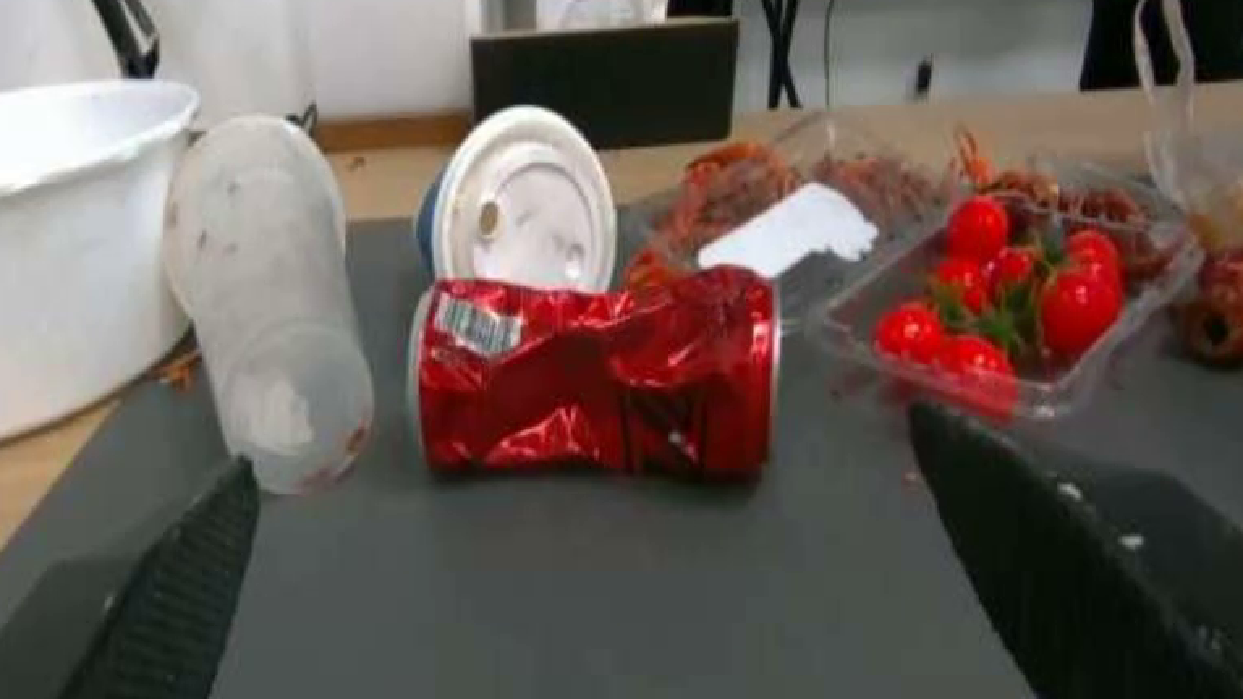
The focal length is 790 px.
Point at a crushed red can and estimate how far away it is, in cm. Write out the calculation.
Position in the image: (651, 379)
Endpoints: (408, 372), (776, 372)
Size in the image = 776 - 408 = 368 px
True size ≈ 12.9 cm
Distance = focal length × true size / size in the image = 790 × 12.9 / 368 = 27.7 cm
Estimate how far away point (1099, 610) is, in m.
0.080
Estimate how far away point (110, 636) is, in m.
0.082
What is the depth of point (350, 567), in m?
0.277
